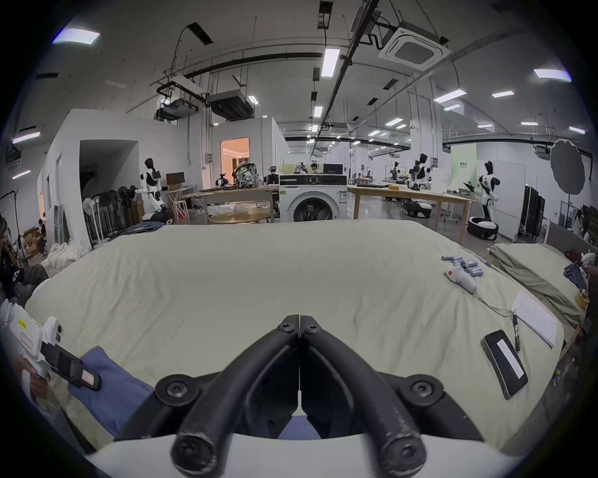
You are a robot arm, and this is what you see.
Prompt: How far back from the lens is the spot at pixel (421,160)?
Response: approximately 3.31 meters

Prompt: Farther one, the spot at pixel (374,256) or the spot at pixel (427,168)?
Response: the spot at pixel (427,168)

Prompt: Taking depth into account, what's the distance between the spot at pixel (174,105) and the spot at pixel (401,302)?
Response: approximately 6.40 meters

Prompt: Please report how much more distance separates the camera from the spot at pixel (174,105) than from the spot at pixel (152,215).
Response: approximately 0.52 meters

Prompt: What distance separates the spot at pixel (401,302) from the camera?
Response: approximately 0.36 meters

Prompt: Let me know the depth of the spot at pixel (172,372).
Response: approximately 0.19 meters

